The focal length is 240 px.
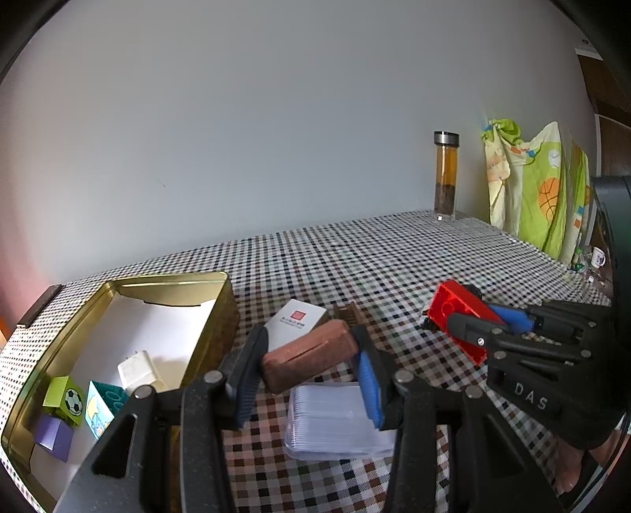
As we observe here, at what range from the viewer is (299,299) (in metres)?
0.28

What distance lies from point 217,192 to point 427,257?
0.39 meters

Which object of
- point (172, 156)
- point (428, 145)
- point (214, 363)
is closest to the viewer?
point (214, 363)

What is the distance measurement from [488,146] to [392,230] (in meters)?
0.48

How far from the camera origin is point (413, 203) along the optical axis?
1.797ft

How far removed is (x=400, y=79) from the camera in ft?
1.29

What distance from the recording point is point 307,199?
1.557 ft

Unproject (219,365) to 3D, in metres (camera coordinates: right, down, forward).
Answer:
(-0.073, 0.078, 0.176)

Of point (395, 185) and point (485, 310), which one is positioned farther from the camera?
point (395, 185)

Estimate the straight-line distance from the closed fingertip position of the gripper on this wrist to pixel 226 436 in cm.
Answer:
10.1

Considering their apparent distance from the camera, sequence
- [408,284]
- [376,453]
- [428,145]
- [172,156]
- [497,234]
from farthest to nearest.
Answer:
[428,145]
[497,234]
[172,156]
[408,284]
[376,453]

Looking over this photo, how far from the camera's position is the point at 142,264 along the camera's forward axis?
0.40 m

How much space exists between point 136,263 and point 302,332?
0.41 meters

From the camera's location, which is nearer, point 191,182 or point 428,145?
point 191,182

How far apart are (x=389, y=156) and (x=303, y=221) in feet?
0.81

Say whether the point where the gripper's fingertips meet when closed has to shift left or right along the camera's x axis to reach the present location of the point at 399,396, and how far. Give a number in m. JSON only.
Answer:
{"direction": "right", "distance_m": 0.032}

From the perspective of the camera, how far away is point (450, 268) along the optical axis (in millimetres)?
314

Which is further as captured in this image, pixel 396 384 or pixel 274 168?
pixel 274 168

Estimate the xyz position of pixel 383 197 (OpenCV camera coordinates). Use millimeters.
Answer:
(173, -167, 518)

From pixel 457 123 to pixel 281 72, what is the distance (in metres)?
0.48

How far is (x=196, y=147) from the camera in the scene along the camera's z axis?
0.37 m

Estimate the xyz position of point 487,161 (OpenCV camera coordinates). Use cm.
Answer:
(53.8, -32.6, 52.0)

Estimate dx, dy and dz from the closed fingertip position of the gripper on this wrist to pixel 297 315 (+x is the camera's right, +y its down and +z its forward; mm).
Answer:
(-10, 6, 83)

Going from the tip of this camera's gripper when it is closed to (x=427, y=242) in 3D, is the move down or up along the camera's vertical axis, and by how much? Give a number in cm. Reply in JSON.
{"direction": "up", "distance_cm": 8.5}

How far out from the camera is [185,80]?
298 mm

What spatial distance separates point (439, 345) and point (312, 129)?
0.42 metres

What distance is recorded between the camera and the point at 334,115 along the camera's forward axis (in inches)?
16.01
